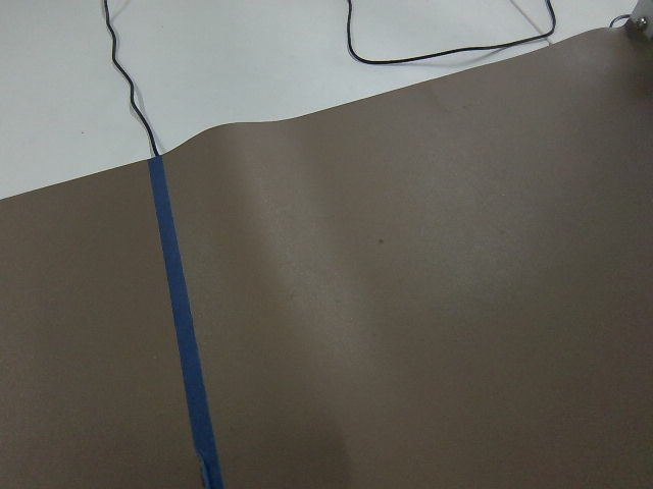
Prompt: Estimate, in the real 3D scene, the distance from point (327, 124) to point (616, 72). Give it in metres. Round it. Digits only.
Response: 0.21

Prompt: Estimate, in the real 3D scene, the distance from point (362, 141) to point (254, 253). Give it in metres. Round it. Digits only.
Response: 0.11

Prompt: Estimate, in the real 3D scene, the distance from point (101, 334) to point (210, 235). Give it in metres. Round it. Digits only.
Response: 0.08

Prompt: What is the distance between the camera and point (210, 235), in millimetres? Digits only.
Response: 291

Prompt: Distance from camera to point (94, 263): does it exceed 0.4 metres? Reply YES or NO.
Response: NO.

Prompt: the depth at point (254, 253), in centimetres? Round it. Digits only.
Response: 28

